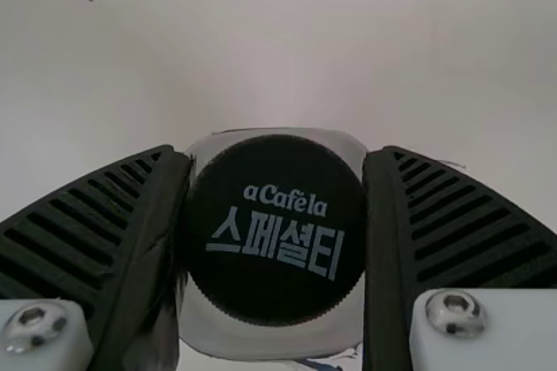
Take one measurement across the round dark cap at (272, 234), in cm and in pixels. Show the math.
Actual size ≈ 3.8 cm
Opposite edges: (271, 324), (275, 136)
Size in pixels = sqrt((275 - 271)^2 + (324 - 136)^2) = 188 px
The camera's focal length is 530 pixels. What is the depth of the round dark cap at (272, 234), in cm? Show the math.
Distance from the camera = focal length * actual size / size in pixels = 530 * 3.8 / 188 = 10.7 cm
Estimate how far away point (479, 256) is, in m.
0.09
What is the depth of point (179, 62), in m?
0.34
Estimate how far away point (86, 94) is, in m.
0.32
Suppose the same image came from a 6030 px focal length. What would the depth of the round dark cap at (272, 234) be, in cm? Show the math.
Distance from the camera = focal length * actual size / size in pixels = 6030 * 3.8 / 188 = 121.9 cm
